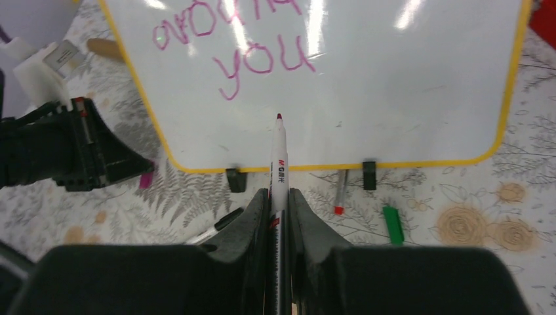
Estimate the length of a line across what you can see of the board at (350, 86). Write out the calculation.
Physical size ≈ 35.1 cm
Endpoints: (137, 86), (511, 86)
Apparent size = 511 − 137 = 374 px
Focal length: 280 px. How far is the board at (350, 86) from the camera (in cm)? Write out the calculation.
Distance = focal length × physical size / apparent size = 280 × 35.1 / 374 = 26.3 cm
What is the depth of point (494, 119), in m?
0.239
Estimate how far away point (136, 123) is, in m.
0.438
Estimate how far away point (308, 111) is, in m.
0.274
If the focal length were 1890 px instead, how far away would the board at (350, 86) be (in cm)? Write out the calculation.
Distance = focal length × physical size / apparent size = 1890 × 35.1 / 374 = 177.4 cm
